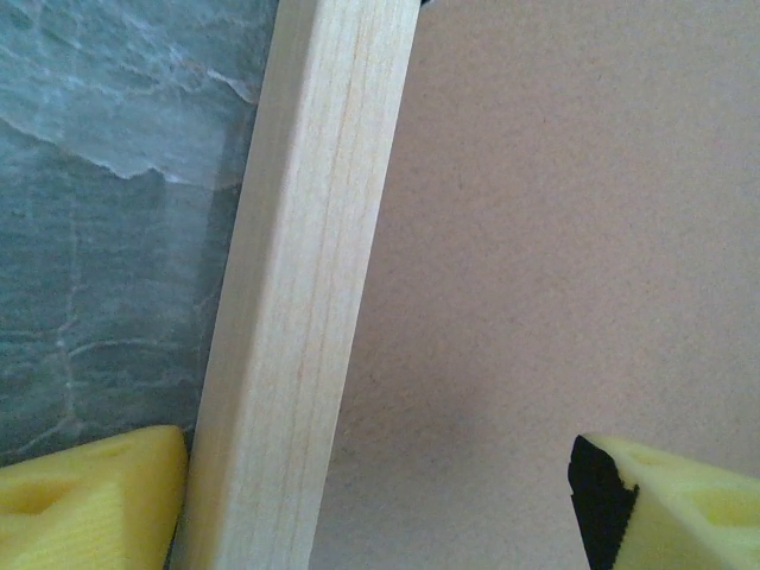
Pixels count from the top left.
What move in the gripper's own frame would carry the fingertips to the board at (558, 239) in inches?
2.2 inches to the right; 0.8 inches up; 2.7 inches forward
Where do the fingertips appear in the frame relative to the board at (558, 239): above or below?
below
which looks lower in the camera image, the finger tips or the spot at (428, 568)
the spot at (428, 568)
